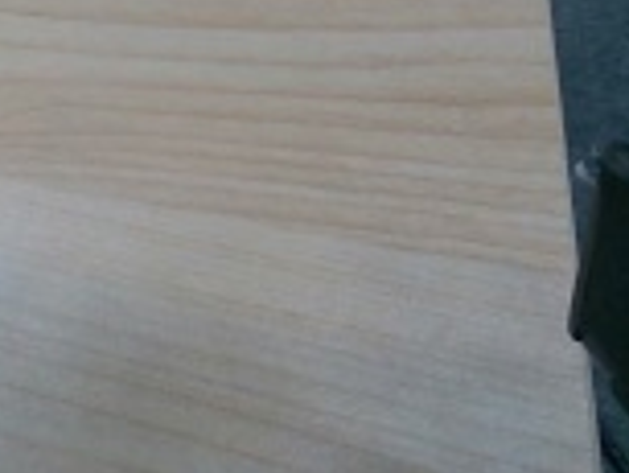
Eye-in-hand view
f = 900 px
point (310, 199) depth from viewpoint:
15.0 cm
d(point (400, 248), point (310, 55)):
4.4 cm
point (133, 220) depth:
14.2 cm
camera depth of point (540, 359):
14.1 cm
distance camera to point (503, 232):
15.3 cm
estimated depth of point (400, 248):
14.8 cm
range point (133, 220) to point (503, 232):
6.0 cm
